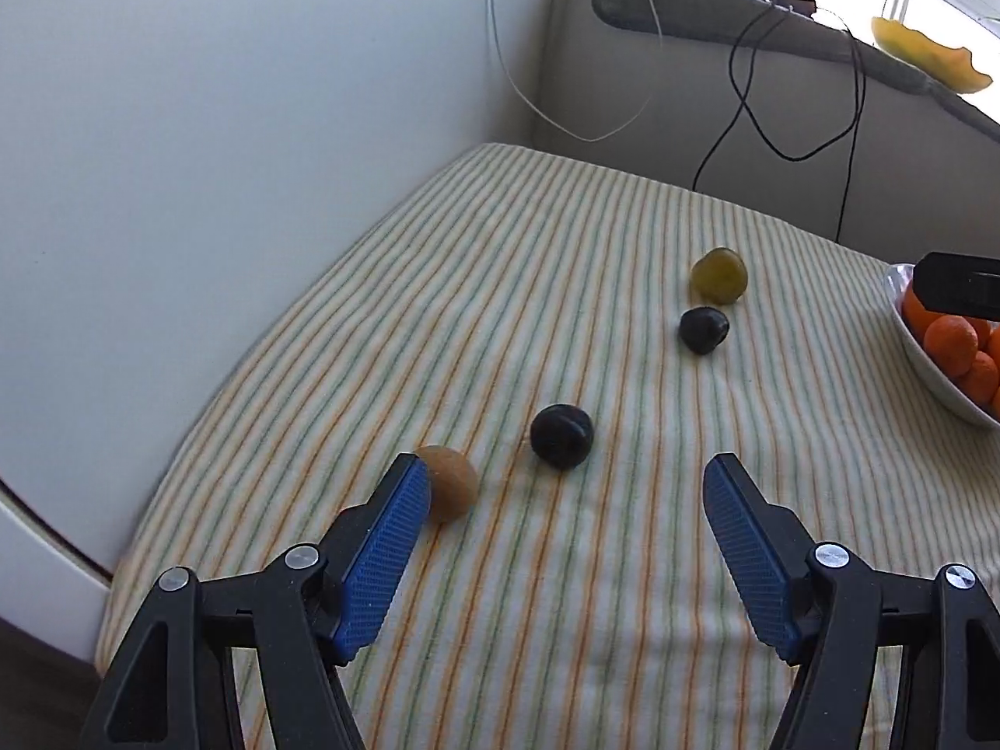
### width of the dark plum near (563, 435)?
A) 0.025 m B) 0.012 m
A

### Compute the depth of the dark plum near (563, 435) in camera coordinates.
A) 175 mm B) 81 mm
A

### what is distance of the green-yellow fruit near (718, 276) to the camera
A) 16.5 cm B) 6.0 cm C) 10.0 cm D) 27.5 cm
D

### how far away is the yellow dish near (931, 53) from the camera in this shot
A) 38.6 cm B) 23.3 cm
A

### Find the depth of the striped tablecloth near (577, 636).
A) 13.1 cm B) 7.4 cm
A

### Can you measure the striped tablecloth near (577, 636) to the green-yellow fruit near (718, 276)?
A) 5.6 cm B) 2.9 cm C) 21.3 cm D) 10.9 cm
C

